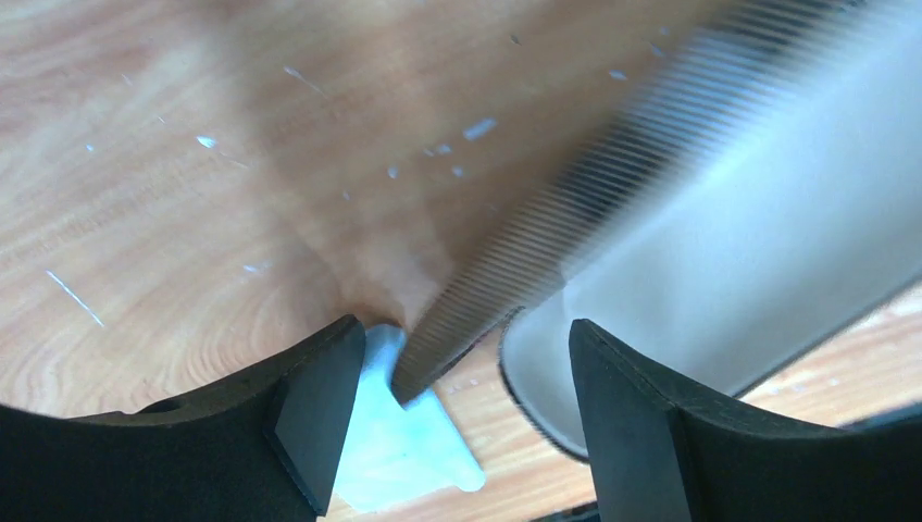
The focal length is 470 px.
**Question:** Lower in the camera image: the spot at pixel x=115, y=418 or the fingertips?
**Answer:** The spot at pixel x=115, y=418.

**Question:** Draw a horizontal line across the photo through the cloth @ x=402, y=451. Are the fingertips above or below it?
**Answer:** Above.

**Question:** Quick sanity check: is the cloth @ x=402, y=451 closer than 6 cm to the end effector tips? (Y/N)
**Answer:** N.

